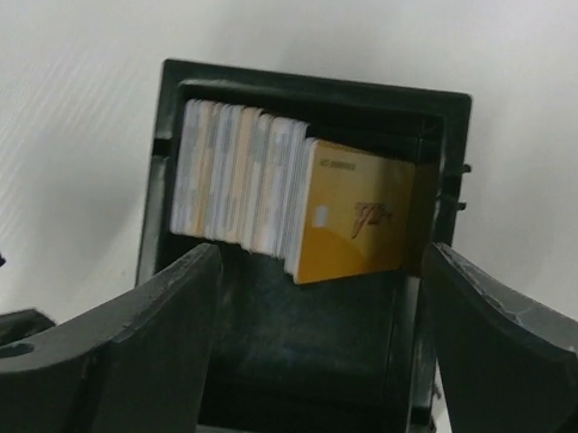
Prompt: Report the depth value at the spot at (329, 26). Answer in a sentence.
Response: It's roughly 26.6 cm from the lens.

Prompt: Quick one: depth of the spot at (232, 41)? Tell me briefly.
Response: Looks like 27.4 cm.

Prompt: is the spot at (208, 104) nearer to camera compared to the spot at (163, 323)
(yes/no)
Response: No.

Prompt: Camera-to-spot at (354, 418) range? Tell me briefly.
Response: 26.2 cm from the camera.

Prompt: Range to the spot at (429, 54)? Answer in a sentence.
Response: I'd say 26.1 cm.

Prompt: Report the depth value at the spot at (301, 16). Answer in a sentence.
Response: It's about 26.8 cm away.

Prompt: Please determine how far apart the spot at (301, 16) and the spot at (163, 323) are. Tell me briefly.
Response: Just about 21.2 cm.

